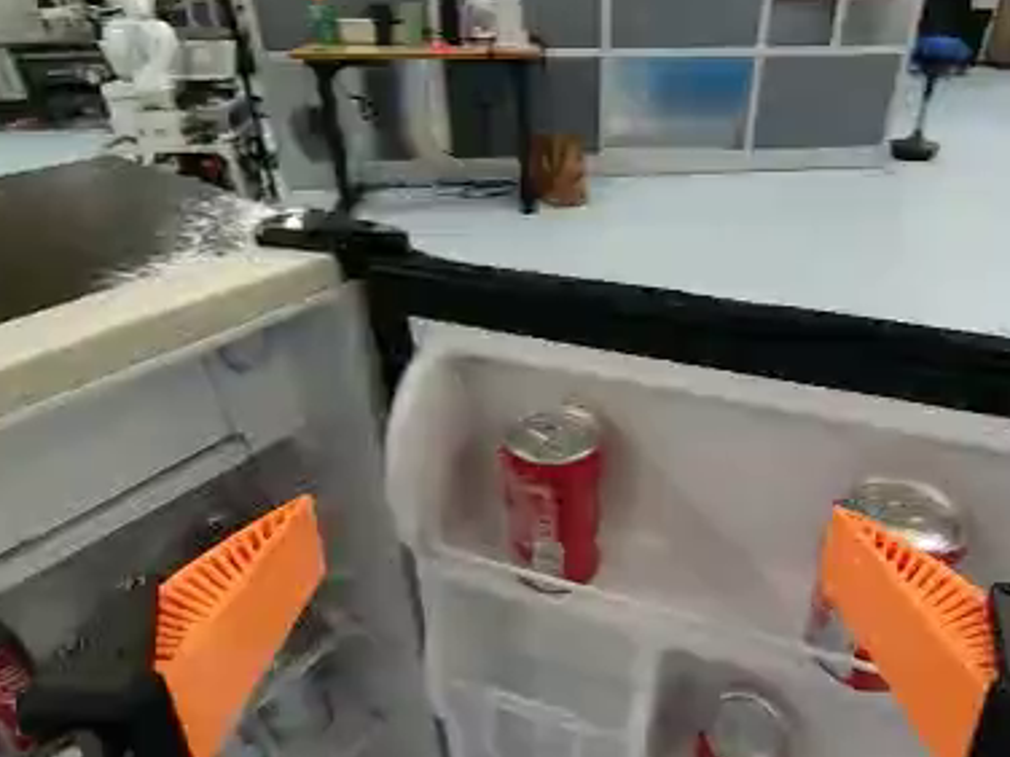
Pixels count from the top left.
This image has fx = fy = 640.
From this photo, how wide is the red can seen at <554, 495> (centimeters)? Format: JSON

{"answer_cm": 5}

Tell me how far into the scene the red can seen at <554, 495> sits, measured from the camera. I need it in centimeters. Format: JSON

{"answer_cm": 36}

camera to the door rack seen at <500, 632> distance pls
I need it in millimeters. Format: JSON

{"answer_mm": 444}

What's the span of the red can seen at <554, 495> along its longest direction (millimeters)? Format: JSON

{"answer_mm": 97}

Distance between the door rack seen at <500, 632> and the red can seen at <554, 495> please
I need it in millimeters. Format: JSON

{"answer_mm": 144}

